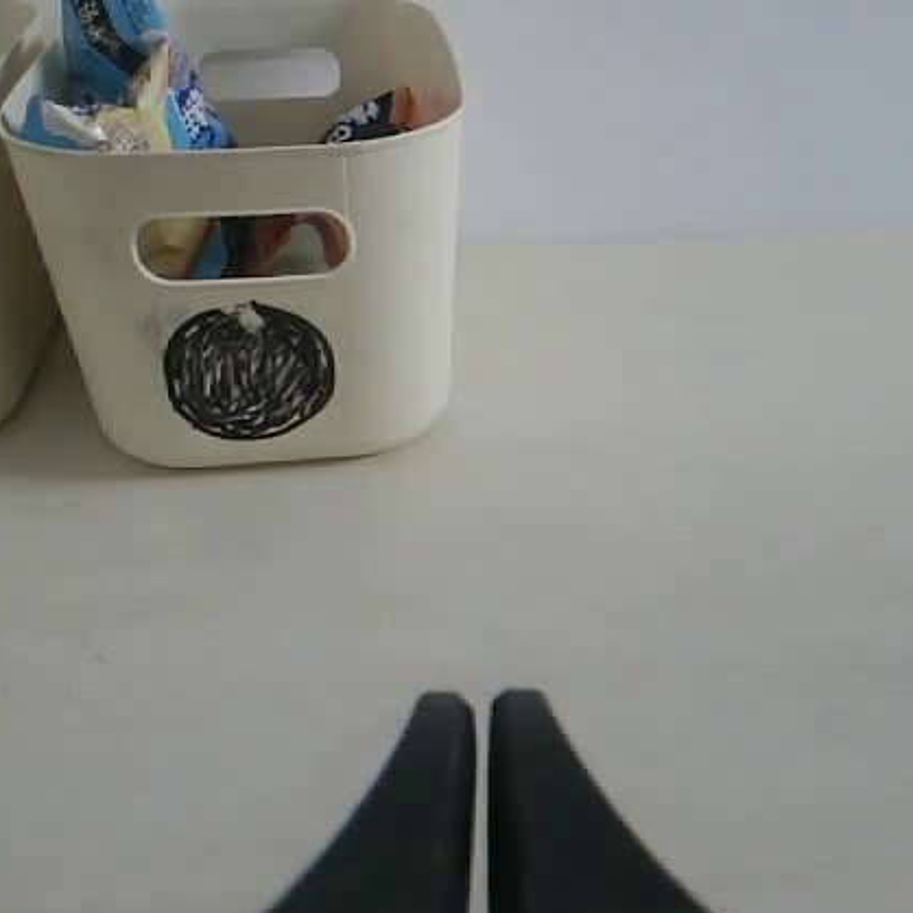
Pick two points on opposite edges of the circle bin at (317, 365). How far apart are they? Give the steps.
Real size ≈ 15.7 cm
Edges: (42, 246), (456, 216)
Size in pixels = √((456 − 42)² + (246 − 216)²) = 415 px
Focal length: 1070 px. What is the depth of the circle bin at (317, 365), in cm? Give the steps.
Distance from the camera = focal length × real size / size in pixels = 1070 × 15.7 / 415 = 40.5 cm
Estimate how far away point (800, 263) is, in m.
0.646
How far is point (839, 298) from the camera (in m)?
0.607
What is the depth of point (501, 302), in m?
0.604
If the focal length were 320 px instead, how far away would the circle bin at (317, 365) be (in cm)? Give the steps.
Distance from the camera = focal length × real size / size in pixels = 320 × 15.7 / 415 = 12.1 cm
